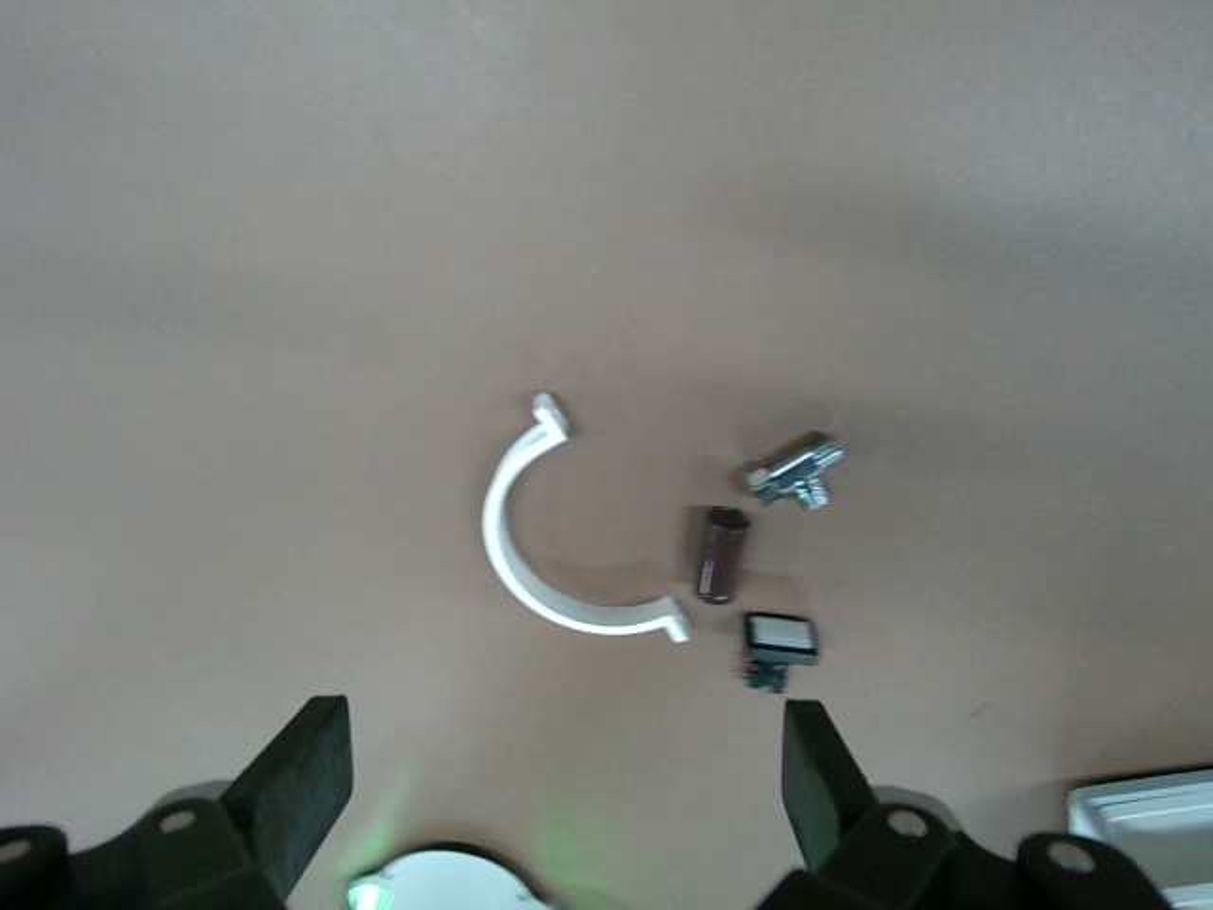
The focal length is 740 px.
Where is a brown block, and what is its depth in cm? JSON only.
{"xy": [721, 556], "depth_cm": 48.6}
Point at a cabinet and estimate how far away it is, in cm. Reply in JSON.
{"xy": [1147, 812], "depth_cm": 55.7}
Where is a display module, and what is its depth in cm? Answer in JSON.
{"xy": [781, 639], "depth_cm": 51.1}
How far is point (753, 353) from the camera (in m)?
0.450
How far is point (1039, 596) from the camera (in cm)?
51.2
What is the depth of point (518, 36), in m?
0.384
